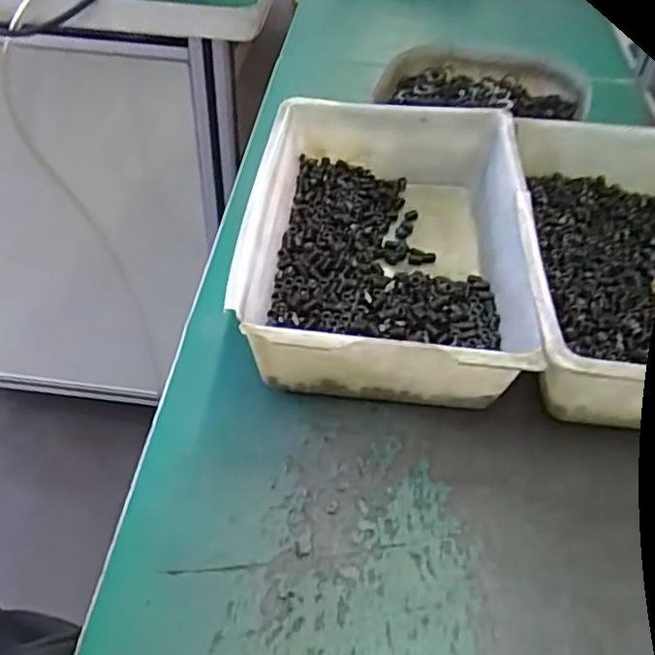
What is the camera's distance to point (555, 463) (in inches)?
11.45

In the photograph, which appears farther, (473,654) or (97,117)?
(97,117)

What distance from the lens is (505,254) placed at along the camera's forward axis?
343 millimetres

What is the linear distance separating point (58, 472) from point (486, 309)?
935 mm

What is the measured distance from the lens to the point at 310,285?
13.24 inches

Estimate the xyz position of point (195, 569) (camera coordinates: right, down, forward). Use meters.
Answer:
(-0.052, 0.095, 0.259)

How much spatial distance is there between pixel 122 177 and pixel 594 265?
0.60 m

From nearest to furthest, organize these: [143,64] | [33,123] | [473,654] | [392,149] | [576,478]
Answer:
1. [473,654]
2. [576,478]
3. [392,149]
4. [143,64]
5. [33,123]

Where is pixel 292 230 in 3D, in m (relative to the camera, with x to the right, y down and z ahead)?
(-0.020, -0.054, 0.369)

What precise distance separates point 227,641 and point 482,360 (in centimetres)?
14.4

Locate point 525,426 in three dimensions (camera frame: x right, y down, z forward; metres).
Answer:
(0.091, 0.045, 0.302)

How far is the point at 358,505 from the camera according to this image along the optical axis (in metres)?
0.28

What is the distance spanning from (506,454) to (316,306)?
0.11 metres

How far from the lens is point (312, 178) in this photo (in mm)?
404

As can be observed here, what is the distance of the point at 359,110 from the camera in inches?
15.70

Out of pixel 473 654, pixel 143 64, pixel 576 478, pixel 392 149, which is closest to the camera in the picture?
pixel 473 654

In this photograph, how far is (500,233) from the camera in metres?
0.35

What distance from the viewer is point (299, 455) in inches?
11.56

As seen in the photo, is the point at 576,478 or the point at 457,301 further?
the point at 457,301

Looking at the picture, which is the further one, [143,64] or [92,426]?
[92,426]

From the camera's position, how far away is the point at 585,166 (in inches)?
15.68

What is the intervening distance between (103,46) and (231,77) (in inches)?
5.09

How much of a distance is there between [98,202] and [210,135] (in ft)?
0.56
